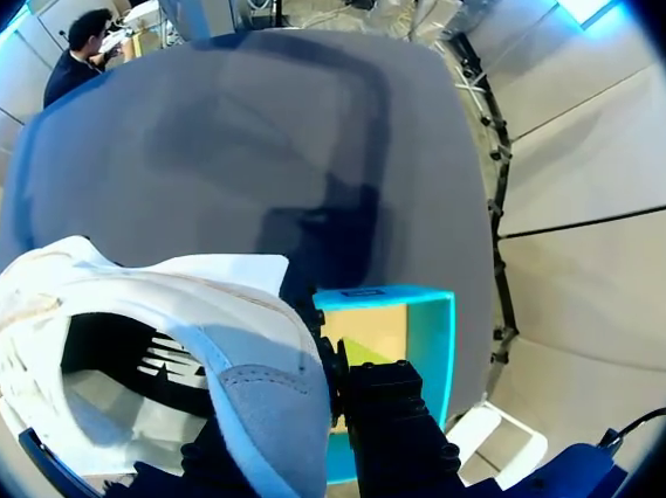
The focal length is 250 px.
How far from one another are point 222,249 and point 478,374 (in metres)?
0.61

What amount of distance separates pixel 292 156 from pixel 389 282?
286 millimetres

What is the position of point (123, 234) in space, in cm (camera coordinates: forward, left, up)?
(35.4, 40.6, 2.6)

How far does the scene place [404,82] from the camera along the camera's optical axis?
1.565 ft

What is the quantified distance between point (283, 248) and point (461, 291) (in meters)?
0.36

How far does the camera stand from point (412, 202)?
45.2 cm

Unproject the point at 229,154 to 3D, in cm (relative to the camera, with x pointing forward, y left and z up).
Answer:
(40.1, 18.7, 17.2)

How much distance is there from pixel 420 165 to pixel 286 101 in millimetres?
301

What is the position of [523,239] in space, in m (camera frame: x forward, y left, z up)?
(1.041, -1.028, 0.047)

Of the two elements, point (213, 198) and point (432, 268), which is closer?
point (213, 198)

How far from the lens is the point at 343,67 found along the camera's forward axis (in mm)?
453

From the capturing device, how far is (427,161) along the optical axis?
0.47 m

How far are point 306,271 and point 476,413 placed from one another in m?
1.16

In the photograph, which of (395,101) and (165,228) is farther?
(395,101)

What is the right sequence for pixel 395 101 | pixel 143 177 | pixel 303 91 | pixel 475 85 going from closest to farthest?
1. pixel 143 177
2. pixel 303 91
3. pixel 395 101
4. pixel 475 85

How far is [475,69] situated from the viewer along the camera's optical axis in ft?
4.73

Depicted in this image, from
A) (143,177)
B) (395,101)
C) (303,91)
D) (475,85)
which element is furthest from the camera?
(475,85)

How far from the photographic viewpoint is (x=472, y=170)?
19.20 inches

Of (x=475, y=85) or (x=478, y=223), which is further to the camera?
(x=475, y=85)

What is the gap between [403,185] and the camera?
451 mm

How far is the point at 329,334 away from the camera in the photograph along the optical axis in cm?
40.5

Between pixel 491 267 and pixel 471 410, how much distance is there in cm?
87.4

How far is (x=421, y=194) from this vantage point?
0.46 meters
